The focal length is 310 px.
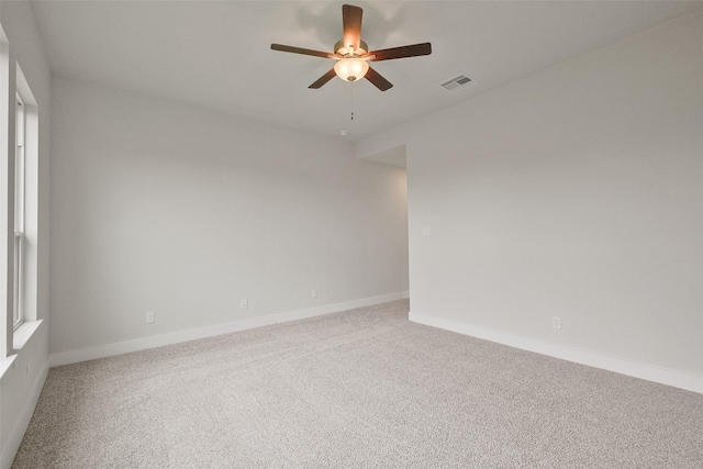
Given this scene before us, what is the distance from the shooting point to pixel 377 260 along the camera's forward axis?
18.3 ft

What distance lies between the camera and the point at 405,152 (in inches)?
190

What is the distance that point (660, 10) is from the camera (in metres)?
2.28

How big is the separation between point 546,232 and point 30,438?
13.8 feet

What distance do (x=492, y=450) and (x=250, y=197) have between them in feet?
11.9

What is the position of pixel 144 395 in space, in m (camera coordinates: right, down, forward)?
(-1.54, 1.20, 2.31)

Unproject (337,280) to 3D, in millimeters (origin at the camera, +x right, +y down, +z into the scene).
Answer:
(-221, 742, 4988)

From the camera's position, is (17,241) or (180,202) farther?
(180,202)

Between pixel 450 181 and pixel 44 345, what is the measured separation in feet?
14.5

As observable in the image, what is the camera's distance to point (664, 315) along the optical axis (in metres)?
2.44

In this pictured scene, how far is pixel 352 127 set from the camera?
15.1 feet

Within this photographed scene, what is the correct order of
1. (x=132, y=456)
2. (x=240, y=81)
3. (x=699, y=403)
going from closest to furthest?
(x=132, y=456) < (x=699, y=403) < (x=240, y=81)

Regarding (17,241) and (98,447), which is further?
(17,241)

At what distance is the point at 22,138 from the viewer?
2.33m

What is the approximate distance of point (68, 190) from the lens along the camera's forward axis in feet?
9.80

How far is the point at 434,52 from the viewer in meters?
2.73

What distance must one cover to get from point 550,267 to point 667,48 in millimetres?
1952

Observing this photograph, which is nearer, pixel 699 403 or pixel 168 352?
pixel 699 403

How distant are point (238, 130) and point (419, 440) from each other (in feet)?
12.8

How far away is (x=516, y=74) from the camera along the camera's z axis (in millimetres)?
3148

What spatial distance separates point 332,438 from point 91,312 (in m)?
2.81

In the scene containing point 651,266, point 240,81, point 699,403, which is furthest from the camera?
point 240,81

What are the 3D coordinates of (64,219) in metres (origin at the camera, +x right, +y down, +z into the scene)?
(-2.74, -0.15, 2.95)
